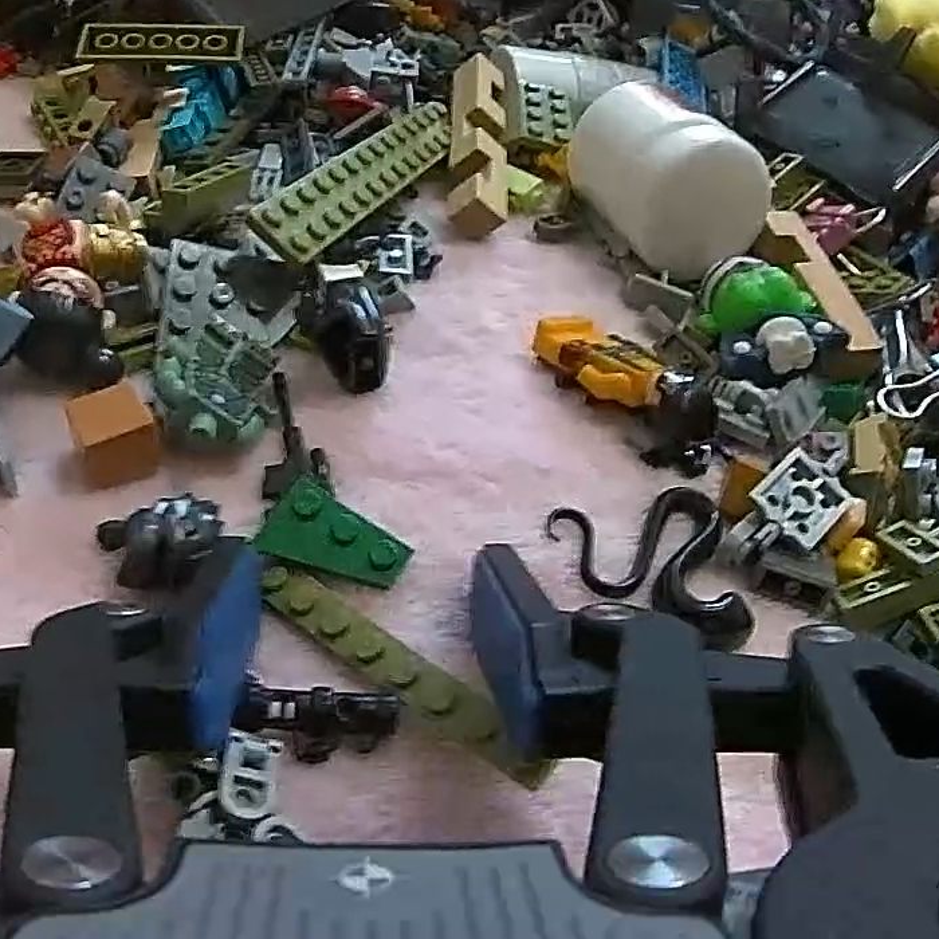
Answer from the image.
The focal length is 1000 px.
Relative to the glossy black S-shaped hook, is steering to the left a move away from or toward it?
away from

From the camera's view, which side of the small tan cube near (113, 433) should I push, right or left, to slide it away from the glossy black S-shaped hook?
right

